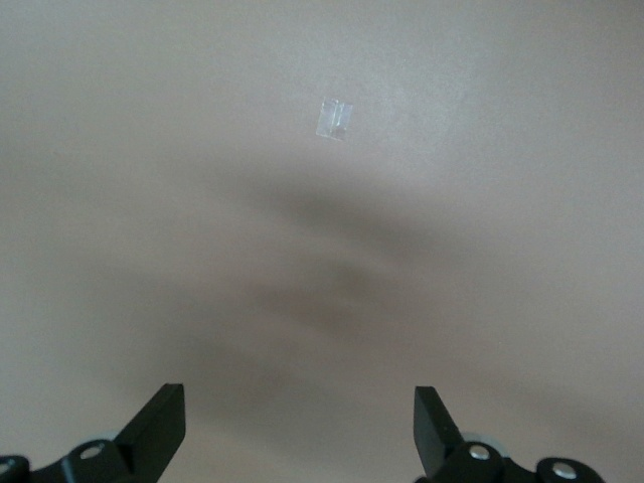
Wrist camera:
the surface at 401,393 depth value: 38.4 cm
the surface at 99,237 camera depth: 37.1 cm
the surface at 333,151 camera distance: 32.5 cm
